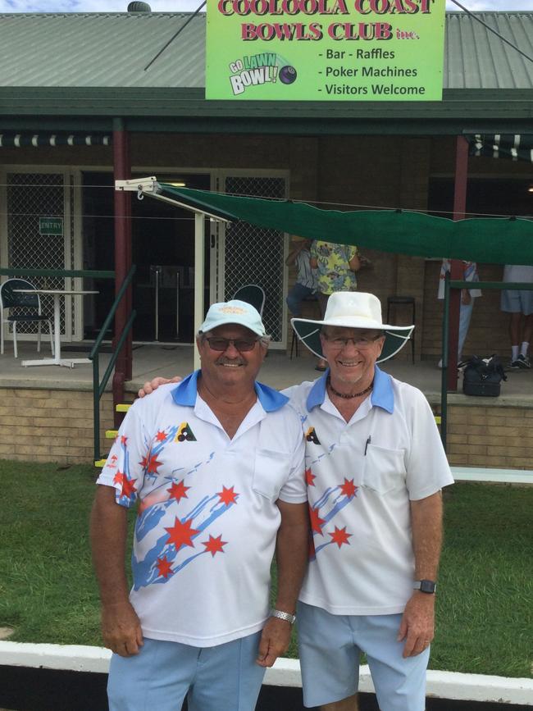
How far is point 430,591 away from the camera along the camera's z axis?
224cm

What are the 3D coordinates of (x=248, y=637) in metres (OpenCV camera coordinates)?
(-0.05, 0.84, 2.21)

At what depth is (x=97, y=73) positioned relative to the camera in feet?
27.9

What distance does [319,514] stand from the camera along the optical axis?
2.27 meters

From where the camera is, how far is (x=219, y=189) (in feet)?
30.6

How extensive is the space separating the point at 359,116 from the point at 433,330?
3530 millimetres

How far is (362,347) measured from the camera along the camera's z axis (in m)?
2.35

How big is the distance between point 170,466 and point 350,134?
5069 mm

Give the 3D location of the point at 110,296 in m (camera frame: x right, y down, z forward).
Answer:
(-2.08, -0.78, 9.81)

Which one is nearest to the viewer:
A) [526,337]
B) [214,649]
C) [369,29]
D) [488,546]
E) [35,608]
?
[214,649]

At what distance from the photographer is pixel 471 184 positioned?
9039 mm

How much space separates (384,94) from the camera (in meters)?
6.16

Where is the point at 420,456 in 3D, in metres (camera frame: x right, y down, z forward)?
(0.47, 0.31, 2.25)

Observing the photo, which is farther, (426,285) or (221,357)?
(426,285)

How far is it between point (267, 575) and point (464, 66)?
25.5ft

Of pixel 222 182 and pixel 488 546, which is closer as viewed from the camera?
pixel 488 546

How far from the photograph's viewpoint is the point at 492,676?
3.22 metres

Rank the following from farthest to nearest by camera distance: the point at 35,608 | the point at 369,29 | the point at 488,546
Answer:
the point at 369,29 → the point at 488,546 → the point at 35,608

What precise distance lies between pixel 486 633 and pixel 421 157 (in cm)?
646

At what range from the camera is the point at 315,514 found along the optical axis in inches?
89.7

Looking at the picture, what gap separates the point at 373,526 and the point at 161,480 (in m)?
0.65

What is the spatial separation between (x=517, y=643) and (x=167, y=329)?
7.01 m

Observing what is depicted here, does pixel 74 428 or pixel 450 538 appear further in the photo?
pixel 74 428
